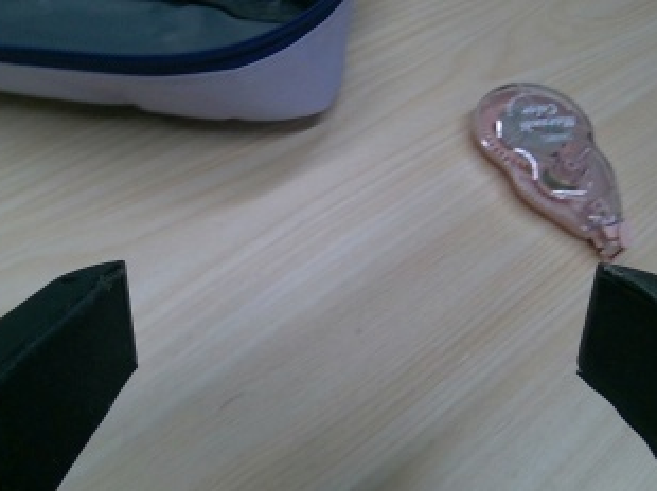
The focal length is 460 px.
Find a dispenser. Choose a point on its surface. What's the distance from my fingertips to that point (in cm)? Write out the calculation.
Where the fingertips would meet: pixel (355, 284), depth ~ 11.4 cm
Dispenser: pixel (552, 161), depth ~ 19.5 cm
Ahead = object depth - fingertip depth = 19.5 - 11.4 = 8.1 cm
Right of the fingertips ~ 9.1 cm
Down from the fingertips ~ -4.7 cm
Distance = sqrt(ahead**2 + right**2 + down**2) = sqrt(8.1**2 + 9.1**2 + (-4.7)**2) = 13.1 cm
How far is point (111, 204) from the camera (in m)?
0.182
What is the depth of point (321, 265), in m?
0.172
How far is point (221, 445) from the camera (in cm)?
13.6
